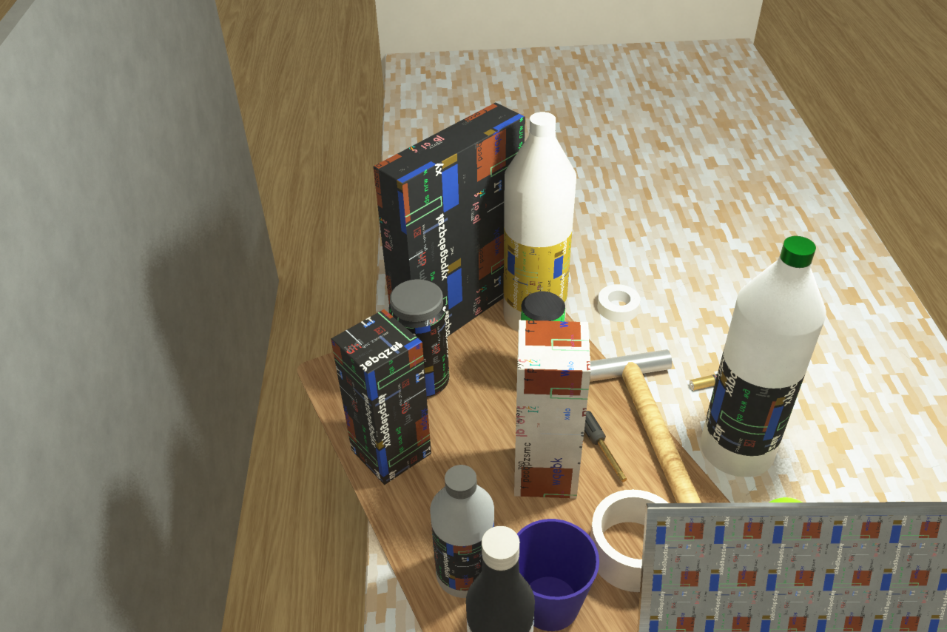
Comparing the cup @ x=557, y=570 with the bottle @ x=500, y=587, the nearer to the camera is the bottle.
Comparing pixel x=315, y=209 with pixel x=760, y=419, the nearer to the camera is pixel x=760, y=419.
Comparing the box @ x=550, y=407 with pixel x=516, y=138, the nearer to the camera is the box @ x=550, y=407.
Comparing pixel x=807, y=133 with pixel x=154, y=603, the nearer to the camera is pixel x=154, y=603.
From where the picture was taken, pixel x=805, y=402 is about 42.8 in away.
